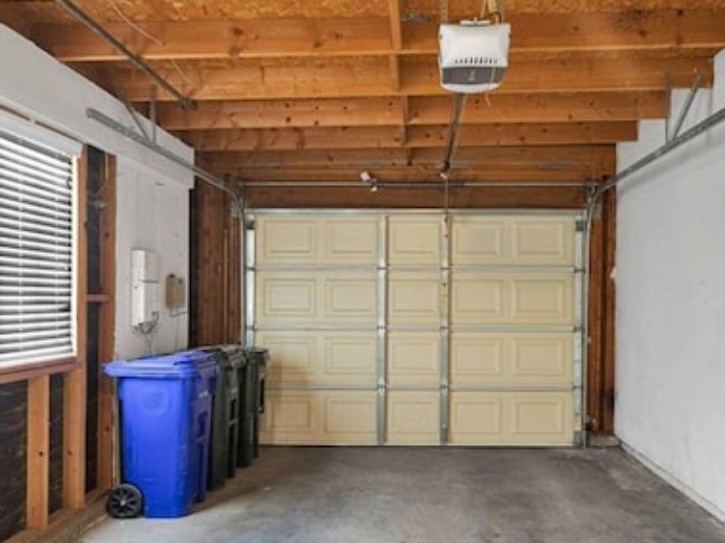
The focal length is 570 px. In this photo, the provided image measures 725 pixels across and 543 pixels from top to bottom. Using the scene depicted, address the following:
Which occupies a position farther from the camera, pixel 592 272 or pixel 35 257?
pixel 592 272

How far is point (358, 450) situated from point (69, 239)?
310cm

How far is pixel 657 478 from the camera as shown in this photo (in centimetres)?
413

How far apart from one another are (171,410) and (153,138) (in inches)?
75.3

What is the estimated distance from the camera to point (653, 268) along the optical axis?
441 centimetres

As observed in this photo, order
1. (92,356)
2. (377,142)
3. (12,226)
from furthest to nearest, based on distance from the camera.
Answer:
1. (377,142)
2. (92,356)
3. (12,226)

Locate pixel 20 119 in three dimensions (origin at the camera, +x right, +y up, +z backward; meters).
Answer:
(-1.69, 0.75, -3.08)

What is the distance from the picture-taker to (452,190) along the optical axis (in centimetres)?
567

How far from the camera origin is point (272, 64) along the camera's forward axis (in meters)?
3.90

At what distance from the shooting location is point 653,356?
14.3 feet

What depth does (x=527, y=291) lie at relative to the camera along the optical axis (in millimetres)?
5433

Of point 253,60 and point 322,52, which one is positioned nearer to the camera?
point 322,52

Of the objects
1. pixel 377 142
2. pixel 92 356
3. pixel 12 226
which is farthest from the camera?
pixel 377 142

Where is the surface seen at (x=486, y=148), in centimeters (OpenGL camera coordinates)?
(118, 114, -528)

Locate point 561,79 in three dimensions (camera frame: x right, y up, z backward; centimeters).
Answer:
(127, 121, -357)

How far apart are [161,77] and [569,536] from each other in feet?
12.3

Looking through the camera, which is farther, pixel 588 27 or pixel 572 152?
pixel 572 152

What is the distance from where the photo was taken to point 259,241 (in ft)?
18.8

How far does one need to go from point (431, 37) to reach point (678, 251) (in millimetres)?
2356

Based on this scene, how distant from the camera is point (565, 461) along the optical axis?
4.76m

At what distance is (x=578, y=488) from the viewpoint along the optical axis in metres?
4.01

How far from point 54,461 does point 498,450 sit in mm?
3620

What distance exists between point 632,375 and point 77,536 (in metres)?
4.32
